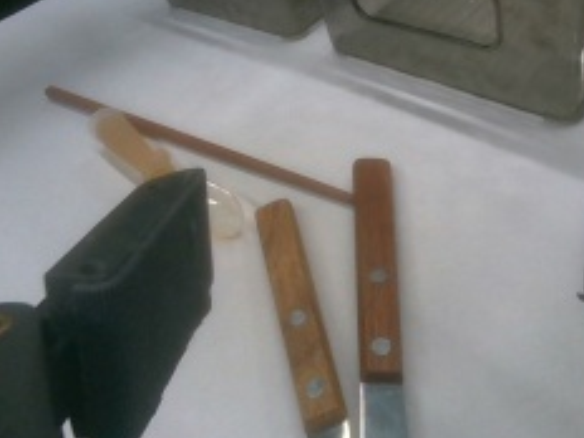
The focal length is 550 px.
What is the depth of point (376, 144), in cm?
25.7
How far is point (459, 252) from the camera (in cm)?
20.4
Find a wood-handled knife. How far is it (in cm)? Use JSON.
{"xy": [383, 431], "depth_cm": 16.1}
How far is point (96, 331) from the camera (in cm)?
6.4
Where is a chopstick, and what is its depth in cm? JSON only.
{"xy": [59, 94], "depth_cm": 36.1}
